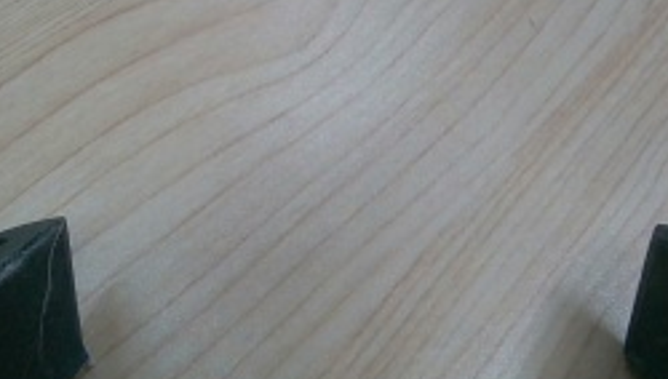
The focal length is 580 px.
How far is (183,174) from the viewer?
111mm

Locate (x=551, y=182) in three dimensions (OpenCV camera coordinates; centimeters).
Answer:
(4.2, -0.1, 11.4)

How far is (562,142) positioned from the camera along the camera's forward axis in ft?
0.389

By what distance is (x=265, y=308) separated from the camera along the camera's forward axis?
0.100m

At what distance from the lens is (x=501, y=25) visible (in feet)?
0.432

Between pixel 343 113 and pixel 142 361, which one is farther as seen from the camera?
pixel 343 113

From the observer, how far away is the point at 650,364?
3.57 inches

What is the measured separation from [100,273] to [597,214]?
9.3 centimetres

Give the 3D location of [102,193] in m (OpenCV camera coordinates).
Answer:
(-0.044, 0.001, 0.109)

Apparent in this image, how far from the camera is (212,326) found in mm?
98

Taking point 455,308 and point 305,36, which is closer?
point 455,308

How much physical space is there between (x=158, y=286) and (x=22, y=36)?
67 millimetres

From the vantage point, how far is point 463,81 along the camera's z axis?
0.125 m

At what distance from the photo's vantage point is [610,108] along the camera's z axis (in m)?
0.123

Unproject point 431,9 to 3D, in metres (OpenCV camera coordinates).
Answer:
(0.021, -0.040, 0.133)

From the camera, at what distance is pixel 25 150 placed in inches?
4.41

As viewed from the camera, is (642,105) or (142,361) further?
(642,105)

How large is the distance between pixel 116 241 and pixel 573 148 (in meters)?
0.090

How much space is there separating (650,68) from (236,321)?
101 mm

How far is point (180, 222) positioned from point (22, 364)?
4.1 cm

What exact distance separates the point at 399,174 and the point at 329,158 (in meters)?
0.014
